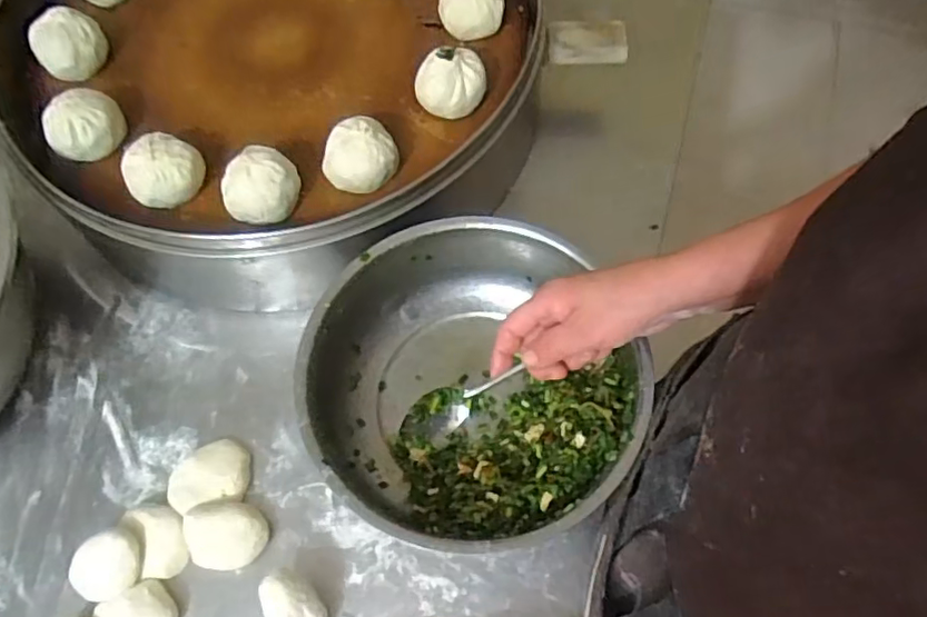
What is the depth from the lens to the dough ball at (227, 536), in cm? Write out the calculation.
Opposite edges: (183, 534), (271, 534)
Physical span across the view ≈ 6.8 cm
Span in pixels = 271 - 183 = 88 px
Focal length ≈ 660 px
Distance = focal length × physical span / span in pixels = 660 × 6.8 / 88 = 51.0 cm
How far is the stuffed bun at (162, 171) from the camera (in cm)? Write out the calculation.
Opposite edges: (120, 171), (206, 171)
Physical span across the view ≈ 7.0 cm
Span in pixels = 206 - 120 = 86 px
Distance = focal length × physical span / span in pixels = 660 × 7.0 / 86 = 53.7 cm
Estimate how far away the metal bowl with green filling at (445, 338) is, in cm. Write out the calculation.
Opposite edges: (295, 386), (654, 386)
Physical span across the view ≈ 28.1 cm
Span in pixels = 654 - 295 = 359 px
Distance = focal length × physical span / span in pixels = 660 × 28.1 / 359 = 51.7 cm
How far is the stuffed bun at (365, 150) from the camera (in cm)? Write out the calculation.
Opposite edges: (360, 115), (360, 195)
Physical span across the view ≈ 6.5 cm
Span in pixels = 195 - 115 = 80 px
Distance = focal length × physical span / span in pixels = 660 × 6.5 / 80 = 53.6 cm
